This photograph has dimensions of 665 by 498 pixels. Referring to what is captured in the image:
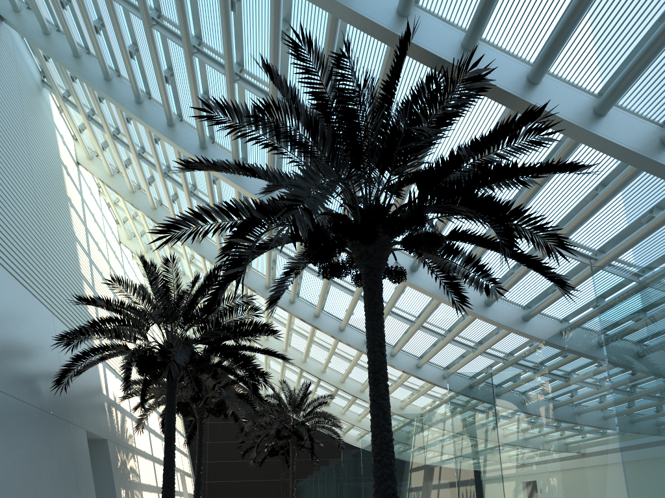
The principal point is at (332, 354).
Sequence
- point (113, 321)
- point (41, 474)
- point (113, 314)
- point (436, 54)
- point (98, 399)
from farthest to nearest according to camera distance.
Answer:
point (113, 314)
point (98, 399)
point (113, 321)
point (41, 474)
point (436, 54)

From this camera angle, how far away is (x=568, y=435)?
15.4ft

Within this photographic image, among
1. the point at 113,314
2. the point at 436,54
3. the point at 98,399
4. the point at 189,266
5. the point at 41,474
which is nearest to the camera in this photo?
the point at 436,54

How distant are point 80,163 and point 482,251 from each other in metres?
15.0

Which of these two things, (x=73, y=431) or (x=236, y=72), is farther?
(x=73, y=431)

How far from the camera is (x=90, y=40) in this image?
1245cm

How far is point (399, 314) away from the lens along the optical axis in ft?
53.3

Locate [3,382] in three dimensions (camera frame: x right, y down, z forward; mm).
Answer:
(-5356, 457, 9219)

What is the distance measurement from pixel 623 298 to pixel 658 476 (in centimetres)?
106

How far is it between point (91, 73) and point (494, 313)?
1117cm

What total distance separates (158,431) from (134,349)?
14718 mm

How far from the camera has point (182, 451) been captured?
3167 centimetres

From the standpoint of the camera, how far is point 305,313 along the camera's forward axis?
1904 cm

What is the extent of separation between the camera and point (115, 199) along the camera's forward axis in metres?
22.7

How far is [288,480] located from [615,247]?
95.0 ft

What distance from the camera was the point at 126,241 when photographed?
83.2 feet

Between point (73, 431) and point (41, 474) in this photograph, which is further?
point (73, 431)

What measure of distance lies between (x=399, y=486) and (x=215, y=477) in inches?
1124

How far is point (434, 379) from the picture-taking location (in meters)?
19.0

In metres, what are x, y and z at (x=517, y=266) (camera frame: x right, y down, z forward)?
(3.88, -1.84, 11.90)

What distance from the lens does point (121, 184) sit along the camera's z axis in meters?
19.5

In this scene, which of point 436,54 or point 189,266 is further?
point 189,266

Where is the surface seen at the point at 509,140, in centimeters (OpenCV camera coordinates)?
(212, -257, 678)
